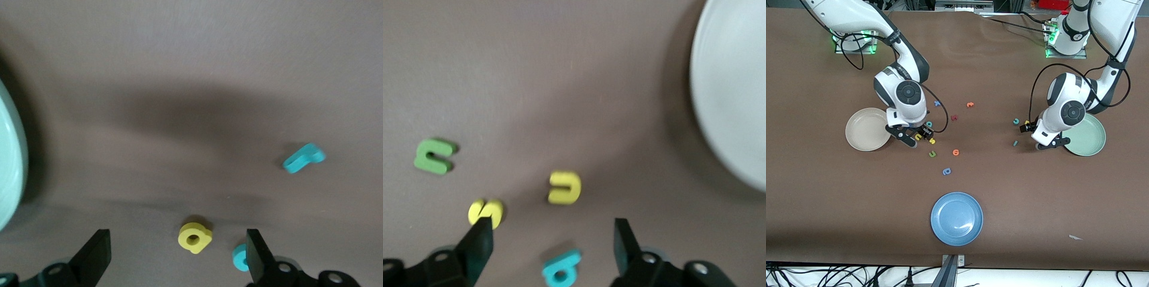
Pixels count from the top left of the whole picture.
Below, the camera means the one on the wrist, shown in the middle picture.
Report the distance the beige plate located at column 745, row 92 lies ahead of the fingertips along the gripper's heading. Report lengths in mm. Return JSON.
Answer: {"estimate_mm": 53}
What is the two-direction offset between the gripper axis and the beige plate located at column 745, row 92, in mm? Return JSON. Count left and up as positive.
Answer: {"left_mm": -151, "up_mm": 87}
